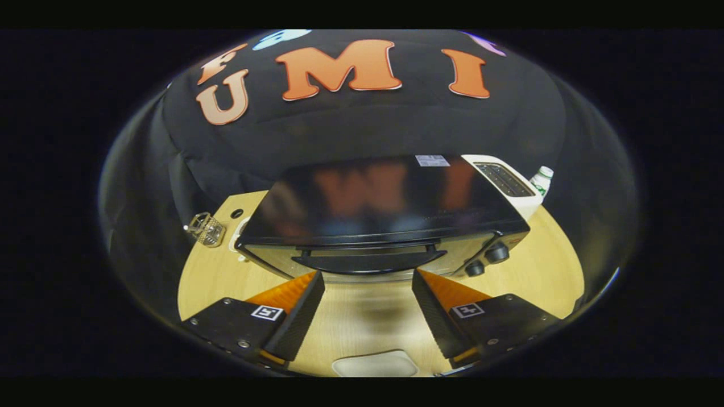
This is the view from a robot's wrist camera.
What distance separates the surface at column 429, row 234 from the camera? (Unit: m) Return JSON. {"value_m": 0.162}
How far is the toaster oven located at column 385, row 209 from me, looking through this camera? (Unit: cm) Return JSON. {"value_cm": 19.6}
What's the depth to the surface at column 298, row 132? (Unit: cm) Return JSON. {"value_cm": 60.1}
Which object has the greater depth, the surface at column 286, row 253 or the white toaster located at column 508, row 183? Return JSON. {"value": "white toaster located at column 508, row 183"}
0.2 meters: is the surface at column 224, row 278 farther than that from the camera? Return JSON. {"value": true}
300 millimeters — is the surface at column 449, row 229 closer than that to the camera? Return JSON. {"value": true}
